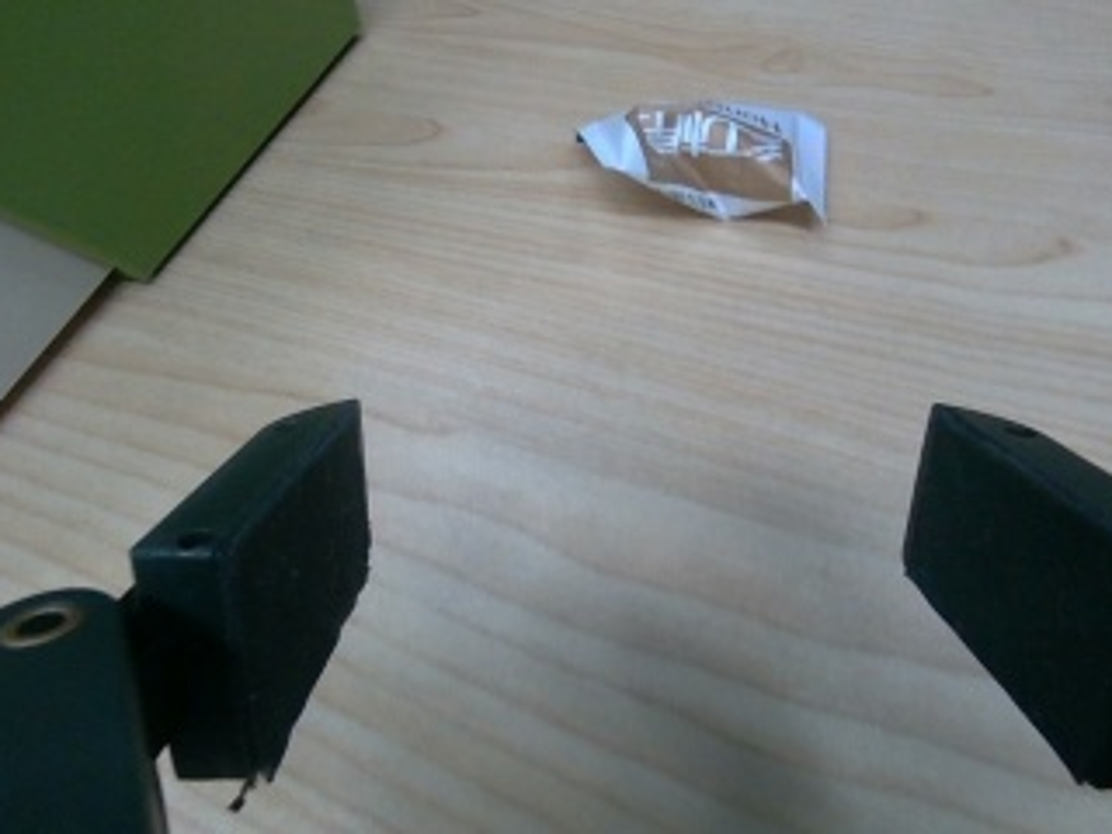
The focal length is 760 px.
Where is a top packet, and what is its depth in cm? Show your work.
Location: (728, 158)
Edges: (703, 102), (703, 210)
Size in pixels = 210 - 102 = 108 px
True size ~ 2.5 cm
Depth = focal length * true size / size in pixels = 760 * 2.5 / 108 = 17.6 cm
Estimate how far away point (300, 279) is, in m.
0.19
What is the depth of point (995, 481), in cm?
8.2
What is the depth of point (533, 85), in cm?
22.8
